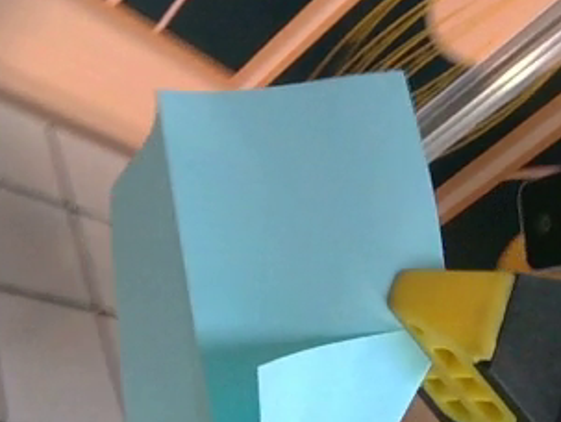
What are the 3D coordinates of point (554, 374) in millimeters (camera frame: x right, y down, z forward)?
(90, 54, 252)

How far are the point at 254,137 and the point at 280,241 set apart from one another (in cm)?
4.1

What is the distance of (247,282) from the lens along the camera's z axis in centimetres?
25.4

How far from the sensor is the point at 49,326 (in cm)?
47.1

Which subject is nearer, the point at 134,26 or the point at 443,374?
the point at 443,374

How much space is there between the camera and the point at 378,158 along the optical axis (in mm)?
278

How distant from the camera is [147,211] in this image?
11.20 inches

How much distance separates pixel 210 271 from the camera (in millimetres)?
253

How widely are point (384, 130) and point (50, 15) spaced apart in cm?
41.1

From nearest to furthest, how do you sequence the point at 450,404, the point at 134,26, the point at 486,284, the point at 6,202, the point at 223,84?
the point at 486,284 → the point at 450,404 → the point at 6,202 → the point at 134,26 → the point at 223,84

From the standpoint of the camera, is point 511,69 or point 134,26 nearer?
point 134,26

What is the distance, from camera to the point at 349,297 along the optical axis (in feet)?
0.849

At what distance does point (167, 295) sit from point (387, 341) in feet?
0.263

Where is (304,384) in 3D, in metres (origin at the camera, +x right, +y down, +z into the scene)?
(0.007, 0.053, 0.228)

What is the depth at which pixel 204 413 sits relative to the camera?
23.7cm

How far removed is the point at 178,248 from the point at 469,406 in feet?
0.382

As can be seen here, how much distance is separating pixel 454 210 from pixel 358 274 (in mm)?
656

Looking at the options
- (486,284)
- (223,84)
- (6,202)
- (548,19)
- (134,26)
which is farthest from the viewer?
(548,19)

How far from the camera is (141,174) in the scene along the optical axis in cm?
28.7

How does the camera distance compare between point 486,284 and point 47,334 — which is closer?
point 486,284

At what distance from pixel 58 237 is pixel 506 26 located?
57.7 centimetres

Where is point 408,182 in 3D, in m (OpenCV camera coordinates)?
(0.047, -0.011, 0.278)

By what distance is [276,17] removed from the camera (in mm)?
703
